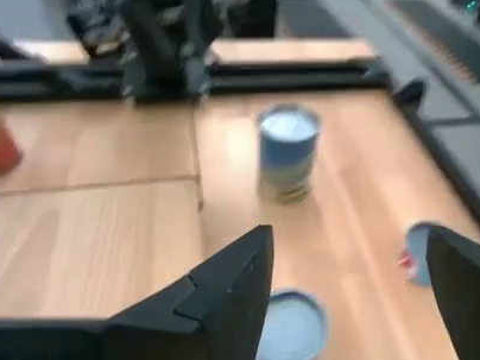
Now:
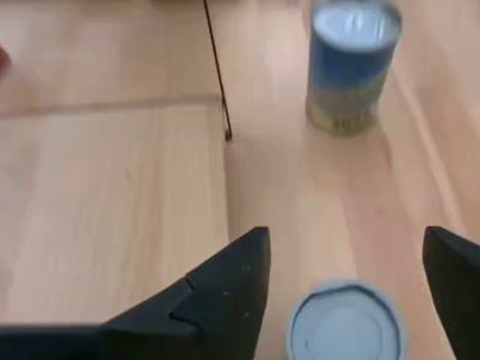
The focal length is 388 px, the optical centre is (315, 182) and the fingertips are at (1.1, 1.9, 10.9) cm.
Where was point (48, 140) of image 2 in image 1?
[66, 207]
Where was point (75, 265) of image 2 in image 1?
[90, 292]
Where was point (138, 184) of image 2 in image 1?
[136, 237]
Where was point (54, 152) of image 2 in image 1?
[70, 215]
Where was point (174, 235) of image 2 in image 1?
[163, 271]
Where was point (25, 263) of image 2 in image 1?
[52, 292]
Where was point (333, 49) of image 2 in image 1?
[275, 141]
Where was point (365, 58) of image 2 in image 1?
[297, 147]
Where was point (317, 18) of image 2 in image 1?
[263, 122]
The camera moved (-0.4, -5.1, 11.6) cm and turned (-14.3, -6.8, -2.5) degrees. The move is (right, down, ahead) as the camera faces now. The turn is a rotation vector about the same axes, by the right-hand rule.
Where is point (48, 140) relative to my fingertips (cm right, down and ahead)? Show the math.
In image 1: (66, 207)
Lens distortion: small
With the camera's turn undone = (66, 207) rotated by (14.3, 6.8, 2.5) degrees = (124, 101)
Disparity in x = 124 − 48 = 76 px
Pixels from centre = 124 − 315 = -191 px
Depth = (focal length × move right − pixels from centre × move ahead) / disparity = (388 × (-0.4) − (-191) × 11.6) / 76 = (-155.2 − (-2215.6)) / 76 = 2060.4 / 76 = 27.1 cm
Right of the camera ≈ -18.9 cm
Down from the camera ≈ -3.0 cm
Offset = (right, down, depth) − fingertips = (-18.9, -3.0, 27.1) − (1.1, 1.9, 10.9) = (-20.0, -4.9, 16.2) cm
Between the fingers? no
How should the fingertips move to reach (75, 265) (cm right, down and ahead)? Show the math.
In image 1: (90, 292)
Lens distortion: small
With the camera's turn undone = (90, 292) rotated by (14.3, 6.8, 2.5) degrees = (152, 181)
Disparity in y = 181 − 265 = -84 px
Pixels from centre = 181 − 182 = -1 px
Depth = (focal length × move down − pixels from centre × move ahead) / disparity = (388 × (-5.1) − (-1) × 11.6) / (-84) = (-1978.8 − (-11.6)) / (-84) = -1967.2 / (-84) = 23.4 cm
Right of the camera ≈ -14.6 cm
Down from the camera ≈ 5.1 cm
Offset = (right, down, depth) − fingertips = (-14.6, 5.1, 23.4) − (1.1, 1.9, 10.9) = (-15.7, 3.2, 12.5) cm
Between the fingers? no
